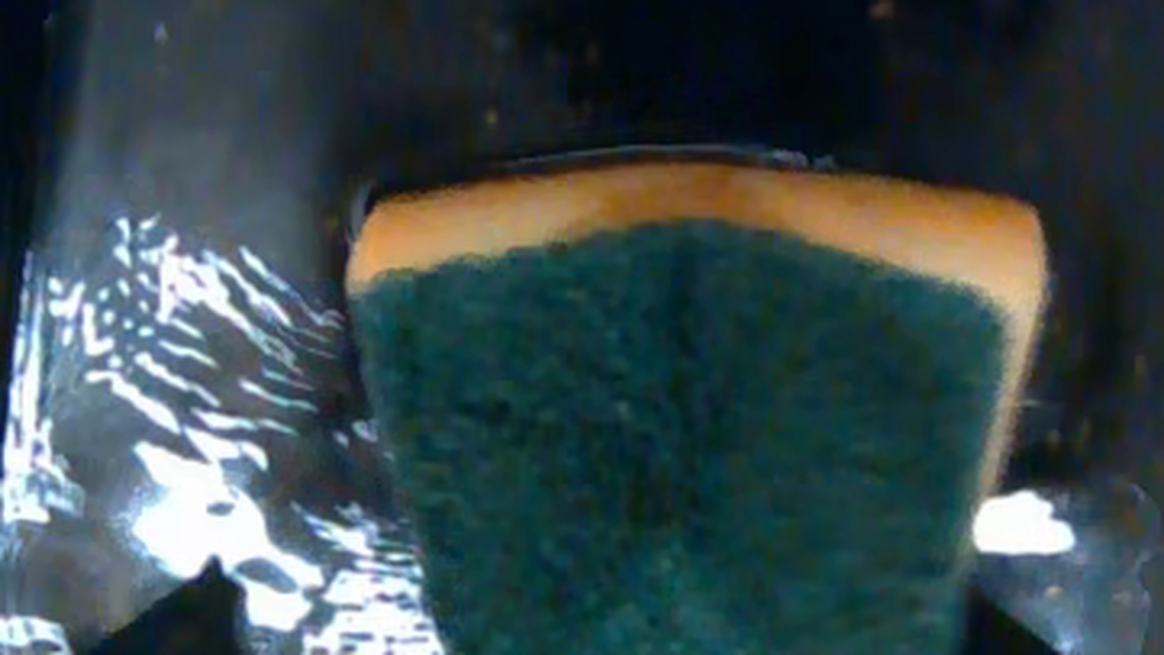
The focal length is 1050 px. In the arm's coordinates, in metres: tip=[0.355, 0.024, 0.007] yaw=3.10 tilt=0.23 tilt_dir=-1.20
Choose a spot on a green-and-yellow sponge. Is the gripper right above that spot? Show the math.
Green-and-yellow sponge: pixel (698, 433)
Going straight down, the gripper lands at: (565, 610)
Offset right in the picture ≈ 0.010 m
Offset up in the picture ≈ 0.024 m
Picture right, in the arm's axes = (cos(yaw), sin(yaw)) = (cos(3.10), sin(3.10)) = (-0.999, 0.042)
Picture up, in the arm's axes = (-sin(yaw), cos(yaw)) = (-0.042, -0.999)
Move = offset right * picture right + offset up * picture up = 0.010 * (-0.999, 0.042) + 0.024 * (-0.042, -0.999) = (-0.011, -0.024) m
Target = tip + move = (0.355, 0.024) + (-0.011, -0.024) = (0.344, 0.000) m
Distance to move = sqrt((-0.011)^2 + (-0.024)^2) = 0.026 m
Lined up (within 0.02 m)? 0.026 >= 0.02, so no
